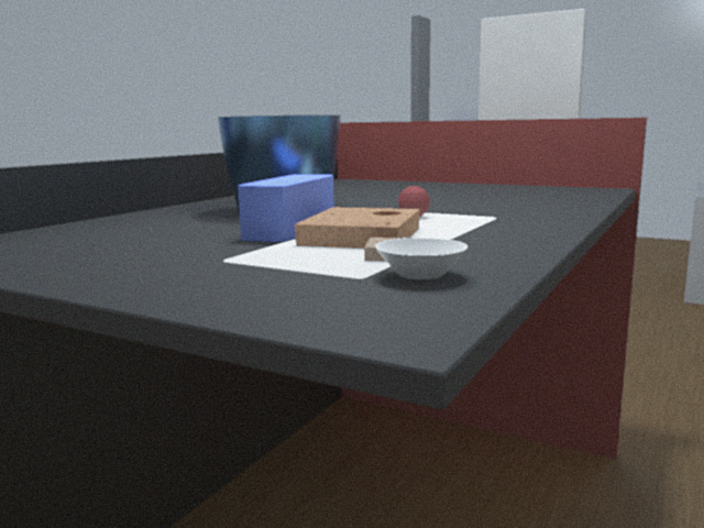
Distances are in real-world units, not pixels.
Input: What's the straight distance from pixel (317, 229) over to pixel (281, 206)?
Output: 0.077 m
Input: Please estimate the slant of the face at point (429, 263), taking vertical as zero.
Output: 37 degrees
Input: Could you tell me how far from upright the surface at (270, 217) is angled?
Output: 0 degrees
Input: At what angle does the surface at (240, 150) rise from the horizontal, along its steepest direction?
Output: 82 degrees
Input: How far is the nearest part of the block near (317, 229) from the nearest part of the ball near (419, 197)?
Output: 0.083 m
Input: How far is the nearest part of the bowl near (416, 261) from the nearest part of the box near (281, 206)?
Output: 0.225 m
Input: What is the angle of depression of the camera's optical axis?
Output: 13 degrees
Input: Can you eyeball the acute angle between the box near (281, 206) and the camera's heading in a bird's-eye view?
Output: 20 degrees
